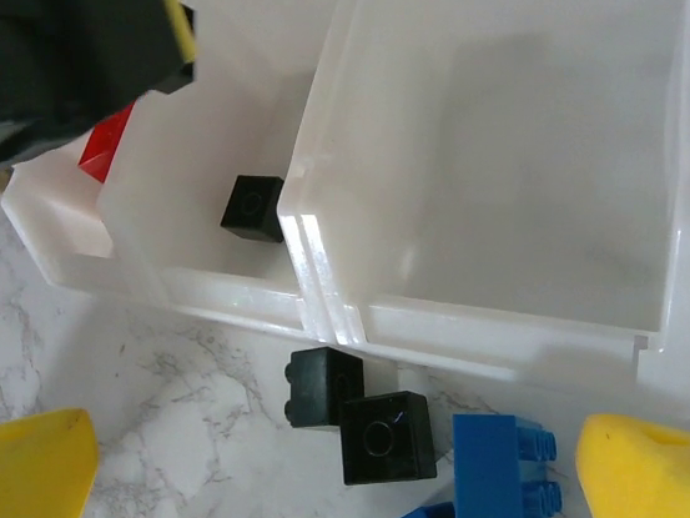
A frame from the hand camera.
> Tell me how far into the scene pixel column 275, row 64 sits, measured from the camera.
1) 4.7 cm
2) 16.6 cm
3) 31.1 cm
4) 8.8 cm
3) 31.1 cm
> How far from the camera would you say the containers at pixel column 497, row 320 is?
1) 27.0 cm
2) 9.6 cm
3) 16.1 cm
3) 16.1 cm
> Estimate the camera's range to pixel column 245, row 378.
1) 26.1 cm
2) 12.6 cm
1) 26.1 cm
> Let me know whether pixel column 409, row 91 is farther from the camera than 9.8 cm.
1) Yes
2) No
1) Yes
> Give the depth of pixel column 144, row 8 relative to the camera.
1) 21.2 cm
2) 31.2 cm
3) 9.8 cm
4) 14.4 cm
4) 14.4 cm
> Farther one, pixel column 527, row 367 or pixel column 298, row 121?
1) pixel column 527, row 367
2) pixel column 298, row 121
2) pixel column 298, row 121
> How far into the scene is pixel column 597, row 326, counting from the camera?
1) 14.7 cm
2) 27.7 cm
1) 14.7 cm
